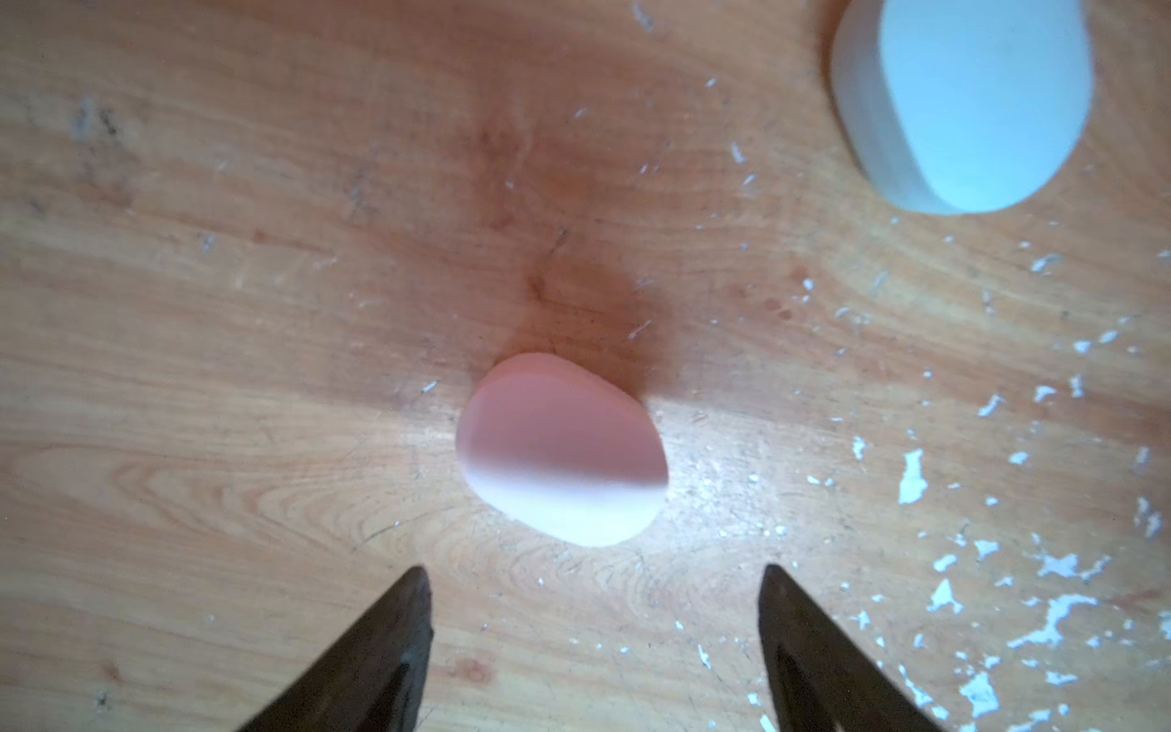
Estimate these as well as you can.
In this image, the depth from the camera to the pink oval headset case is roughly 0.11 metres.
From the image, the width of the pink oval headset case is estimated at 0.06 metres.
